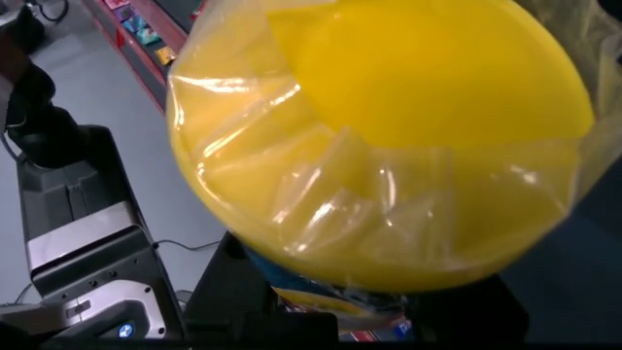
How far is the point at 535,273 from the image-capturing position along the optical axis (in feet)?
0.82

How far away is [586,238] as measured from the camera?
0.853 ft

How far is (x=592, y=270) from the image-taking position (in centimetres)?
24.8

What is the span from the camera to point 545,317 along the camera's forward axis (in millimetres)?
235

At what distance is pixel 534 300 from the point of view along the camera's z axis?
0.791 ft

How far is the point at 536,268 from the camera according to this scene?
253 millimetres

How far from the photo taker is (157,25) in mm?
557

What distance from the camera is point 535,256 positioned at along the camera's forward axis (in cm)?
25.9

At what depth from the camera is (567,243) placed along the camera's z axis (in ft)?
0.85
